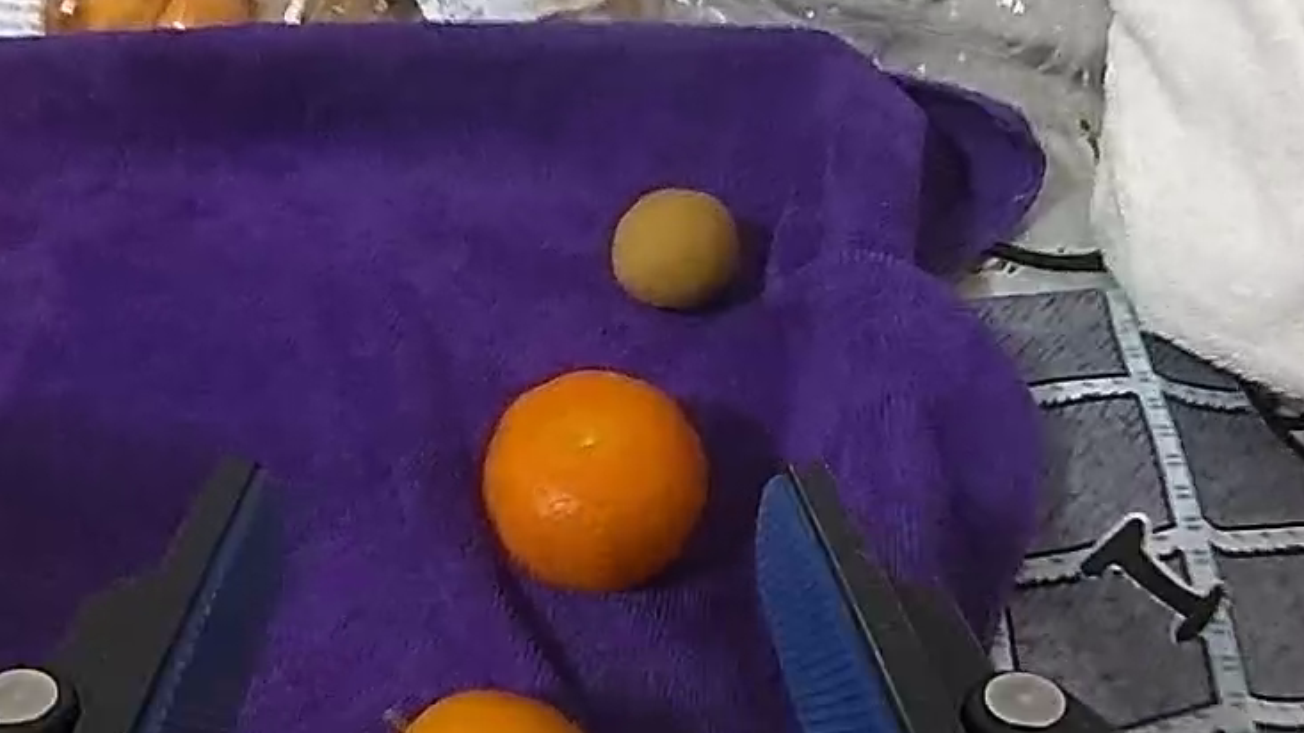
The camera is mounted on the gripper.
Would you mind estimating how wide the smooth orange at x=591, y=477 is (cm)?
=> 3.9 centimeters
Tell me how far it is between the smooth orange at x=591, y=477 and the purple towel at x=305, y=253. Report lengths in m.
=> 0.114 meters
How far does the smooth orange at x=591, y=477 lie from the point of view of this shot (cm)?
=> 18.1 centimeters
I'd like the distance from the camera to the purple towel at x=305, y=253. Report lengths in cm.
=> 26.8 centimeters
